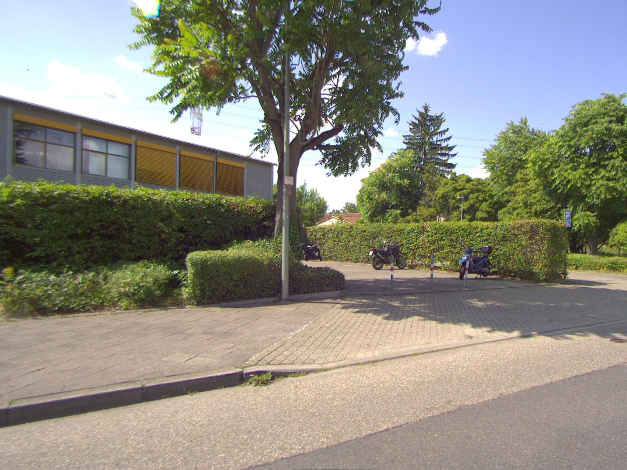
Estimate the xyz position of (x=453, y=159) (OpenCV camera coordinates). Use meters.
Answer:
(19.28, -9.95, 51.91)

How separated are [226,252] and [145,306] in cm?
178

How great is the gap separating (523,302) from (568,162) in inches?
612

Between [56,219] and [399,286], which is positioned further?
[399,286]

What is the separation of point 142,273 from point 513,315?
24.7 feet

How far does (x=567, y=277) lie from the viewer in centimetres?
1376

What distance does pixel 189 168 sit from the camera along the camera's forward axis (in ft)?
83.4

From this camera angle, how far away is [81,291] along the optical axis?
7.39m

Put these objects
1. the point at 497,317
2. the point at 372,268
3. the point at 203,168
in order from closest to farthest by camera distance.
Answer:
1. the point at 497,317
2. the point at 372,268
3. the point at 203,168

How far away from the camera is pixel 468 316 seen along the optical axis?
24.7ft

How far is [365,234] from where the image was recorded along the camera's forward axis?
895 inches

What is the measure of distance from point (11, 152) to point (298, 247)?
16.0 meters

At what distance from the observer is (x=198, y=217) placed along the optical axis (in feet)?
32.3

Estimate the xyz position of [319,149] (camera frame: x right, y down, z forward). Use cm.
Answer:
(19, -228, 1075)

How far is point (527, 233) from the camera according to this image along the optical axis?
15.1 meters

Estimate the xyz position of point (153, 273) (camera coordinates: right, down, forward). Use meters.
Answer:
(-3.13, 0.73, 7.82)

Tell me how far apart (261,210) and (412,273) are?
7.11 m

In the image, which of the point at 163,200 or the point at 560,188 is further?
the point at 560,188

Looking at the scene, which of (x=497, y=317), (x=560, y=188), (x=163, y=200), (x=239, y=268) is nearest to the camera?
(x=497, y=317)

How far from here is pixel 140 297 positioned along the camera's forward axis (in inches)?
307

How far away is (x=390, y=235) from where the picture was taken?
21.0 metres

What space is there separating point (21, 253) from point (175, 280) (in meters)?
3.56

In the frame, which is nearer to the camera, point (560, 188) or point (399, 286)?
point (399, 286)
